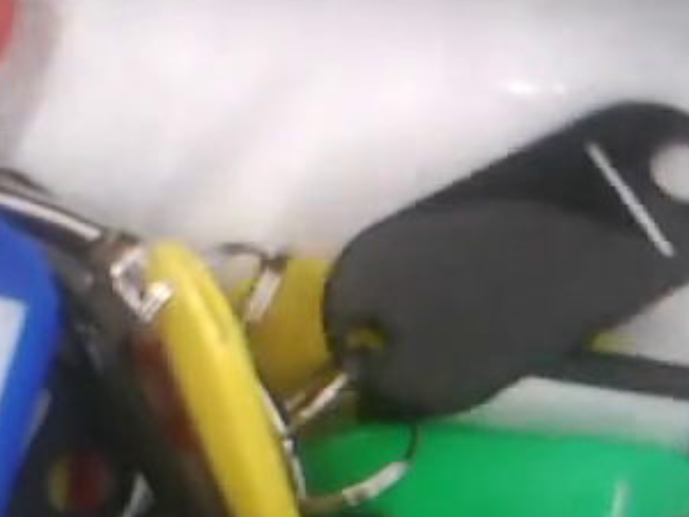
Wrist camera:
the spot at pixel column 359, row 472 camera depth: 0.115 m.
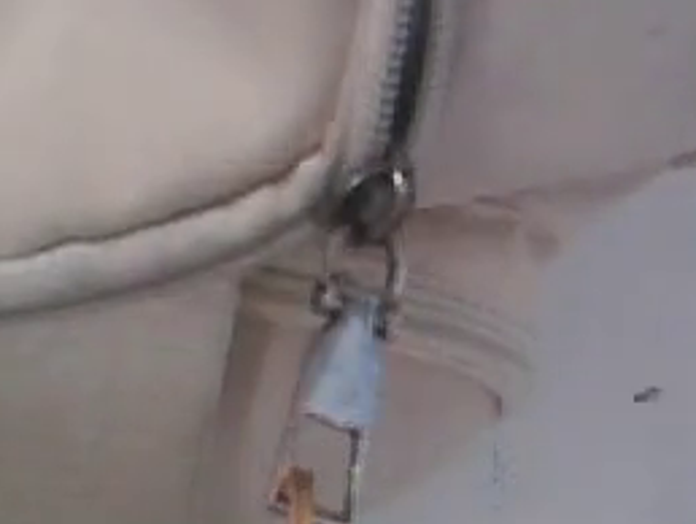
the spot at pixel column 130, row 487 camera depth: 0.204 m.
